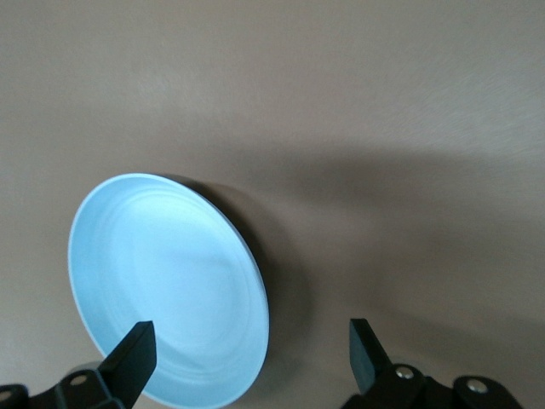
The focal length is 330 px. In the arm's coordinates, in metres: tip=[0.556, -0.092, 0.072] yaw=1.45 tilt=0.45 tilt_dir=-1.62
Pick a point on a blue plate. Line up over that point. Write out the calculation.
Blue plate: at (165, 290)
Spot straight below the gripper: (308, 272)
Offset right in the image ~ -0.130 m
Offset up in the image ~ -0.032 m
Image right, in the arm's axes = (cos(yaw), sin(yaw)) = (cos(1.45), sin(1.45)) = (0.121, 0.993)
Image up, in the arm's axes = (-sin(yaw), cos(yaw)) = (-0.993, 0.121)
Move = offset right * image right + offset up * image up = -0.130 * (0.121, 0.993) + (-0.032) * (-0.993, 0.121) = (0.016, -0.133) m
Target = tip + move = (0.556, -0.092) + (0.016, -0.133) = (0.572, -0.225) m
Distance to move = sqrt(0.016**2 + (-0.133)**2) = 0.134 m
Lined up before the move (within 0.02 m)? 0.134 >= 0.02, so no
